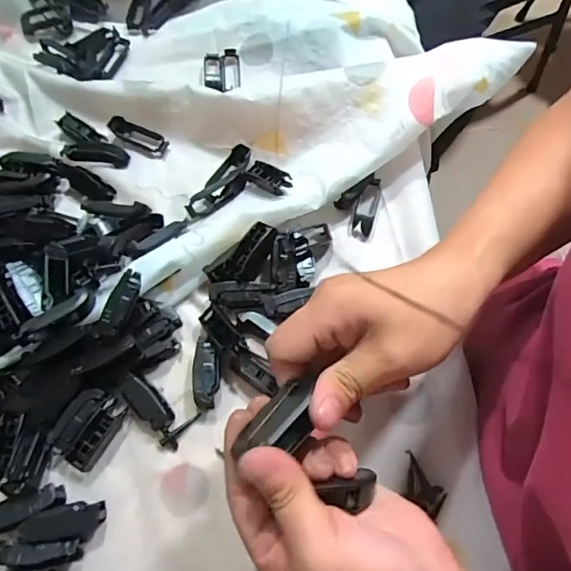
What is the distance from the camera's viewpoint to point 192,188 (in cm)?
39.3

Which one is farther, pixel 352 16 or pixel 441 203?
pixel 441 203

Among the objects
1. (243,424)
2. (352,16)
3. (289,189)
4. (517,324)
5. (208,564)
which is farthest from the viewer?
(352,16)

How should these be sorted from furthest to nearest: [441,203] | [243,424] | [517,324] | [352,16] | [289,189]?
1. [441,203]
2. [352,16]
3. [289,189]
4. [517,324]
5. [243,424]

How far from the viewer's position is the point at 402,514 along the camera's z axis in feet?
0.732

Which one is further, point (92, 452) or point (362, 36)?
point (362, 36)

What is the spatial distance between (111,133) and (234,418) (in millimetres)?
304

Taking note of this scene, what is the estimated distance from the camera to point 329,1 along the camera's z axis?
17.18 inches

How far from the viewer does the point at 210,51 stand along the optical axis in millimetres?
436

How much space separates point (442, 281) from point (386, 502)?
115mm

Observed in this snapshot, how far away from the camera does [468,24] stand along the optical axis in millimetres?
720

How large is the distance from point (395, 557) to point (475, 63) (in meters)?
0.360

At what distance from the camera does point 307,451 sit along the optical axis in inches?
8.79

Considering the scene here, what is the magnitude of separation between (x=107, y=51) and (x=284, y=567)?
46.7cm

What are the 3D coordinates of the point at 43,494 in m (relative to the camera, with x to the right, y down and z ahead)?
(-0.154, 0.133, 0.291)

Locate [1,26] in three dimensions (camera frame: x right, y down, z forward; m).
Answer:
(-0.281, -0.256, 0.450)

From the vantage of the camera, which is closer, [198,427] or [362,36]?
[198,427]

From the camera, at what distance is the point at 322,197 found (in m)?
0.360

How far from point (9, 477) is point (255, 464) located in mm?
194

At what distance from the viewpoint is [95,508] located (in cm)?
29.1

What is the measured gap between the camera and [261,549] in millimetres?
206

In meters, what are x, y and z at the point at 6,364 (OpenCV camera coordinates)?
(-0.188, 0.053, 0.308)

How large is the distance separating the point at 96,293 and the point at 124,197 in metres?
0.097
